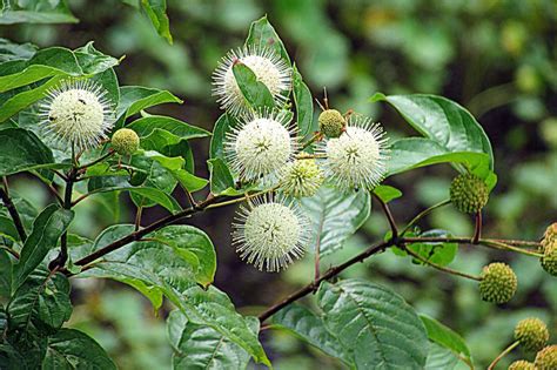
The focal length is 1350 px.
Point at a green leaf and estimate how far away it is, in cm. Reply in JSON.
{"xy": [174, 284], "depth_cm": 50.3}
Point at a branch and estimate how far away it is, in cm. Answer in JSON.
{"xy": [323, 277], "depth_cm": 58.1}
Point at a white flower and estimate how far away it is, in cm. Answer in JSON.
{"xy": [261, 71], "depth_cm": 51.4}
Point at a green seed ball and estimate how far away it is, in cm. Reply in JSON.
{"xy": [497, 283], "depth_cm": 57.4}
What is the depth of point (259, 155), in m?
0.492
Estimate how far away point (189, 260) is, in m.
0.509
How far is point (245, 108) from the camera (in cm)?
51.7
